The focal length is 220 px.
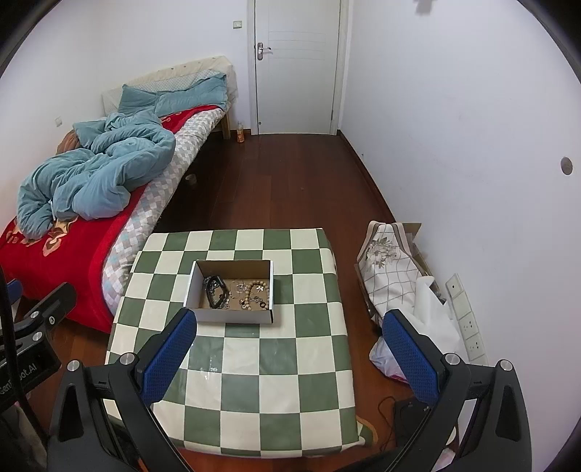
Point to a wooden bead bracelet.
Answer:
(254, 294)

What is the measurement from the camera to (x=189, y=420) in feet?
1.015

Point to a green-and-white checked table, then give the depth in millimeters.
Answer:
[275, 363], 409 millimeters

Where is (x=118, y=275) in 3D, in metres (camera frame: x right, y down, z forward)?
(-0.505, 0.085, 0.521)

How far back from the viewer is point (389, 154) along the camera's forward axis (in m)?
1.232

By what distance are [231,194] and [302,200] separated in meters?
0.493

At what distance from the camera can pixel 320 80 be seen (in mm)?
1781

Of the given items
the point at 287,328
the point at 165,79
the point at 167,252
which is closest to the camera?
the point at 287,328

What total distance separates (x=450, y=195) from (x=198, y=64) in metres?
2.320

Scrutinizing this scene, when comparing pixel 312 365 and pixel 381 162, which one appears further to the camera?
pixel 381 162

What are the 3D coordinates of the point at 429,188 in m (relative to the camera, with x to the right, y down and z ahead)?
(0.656, -0.270, 0.869)

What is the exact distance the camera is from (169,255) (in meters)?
0.580

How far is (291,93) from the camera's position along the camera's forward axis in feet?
6.214

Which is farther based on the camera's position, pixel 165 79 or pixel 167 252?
pixel 165 79

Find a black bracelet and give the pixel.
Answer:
(215, 290)

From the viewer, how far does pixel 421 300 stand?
2.203ft

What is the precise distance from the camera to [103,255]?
0.509 meters

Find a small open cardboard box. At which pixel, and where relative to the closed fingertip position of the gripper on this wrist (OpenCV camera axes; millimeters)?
(228, 316), offset (-123, 104, 300)

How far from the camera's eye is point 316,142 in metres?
2.142

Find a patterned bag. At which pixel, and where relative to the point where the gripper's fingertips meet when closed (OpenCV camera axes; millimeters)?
(392, 276), offset (405, 78, 681)

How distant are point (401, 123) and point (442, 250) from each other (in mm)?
751

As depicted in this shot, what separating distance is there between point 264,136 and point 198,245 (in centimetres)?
200.2
